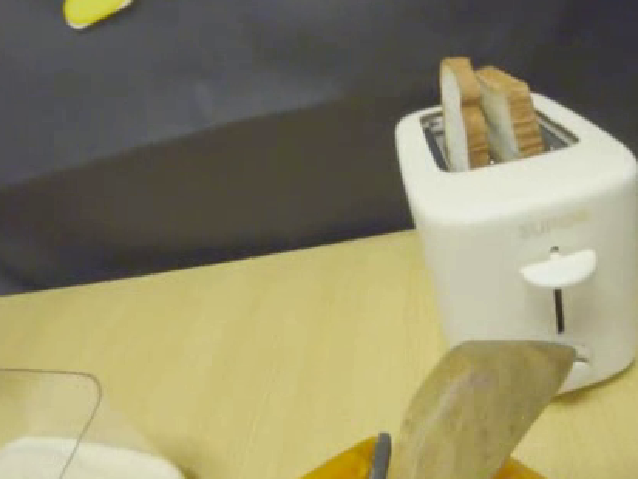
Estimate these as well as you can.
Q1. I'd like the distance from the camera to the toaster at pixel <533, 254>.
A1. Approx. 234 millimeters

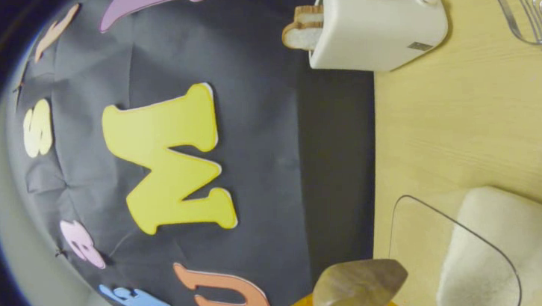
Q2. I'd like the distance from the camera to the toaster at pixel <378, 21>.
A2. Approx. 243 millimeters

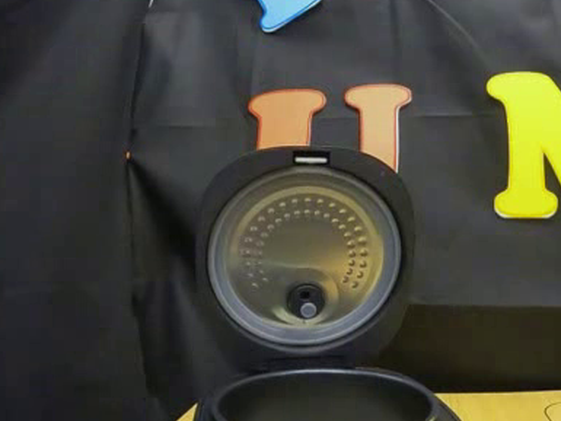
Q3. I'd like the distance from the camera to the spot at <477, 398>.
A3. Approx. 664 millimeters

